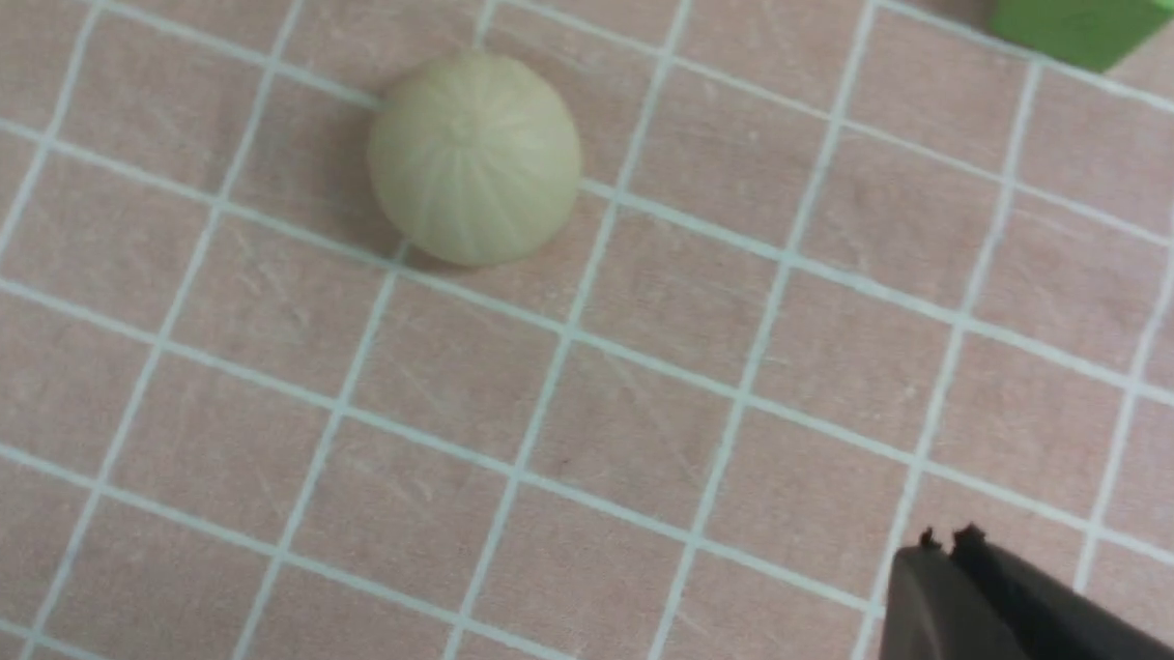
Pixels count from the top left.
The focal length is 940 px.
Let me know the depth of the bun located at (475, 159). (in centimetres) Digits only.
21.7

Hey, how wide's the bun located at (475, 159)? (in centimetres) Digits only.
5.2

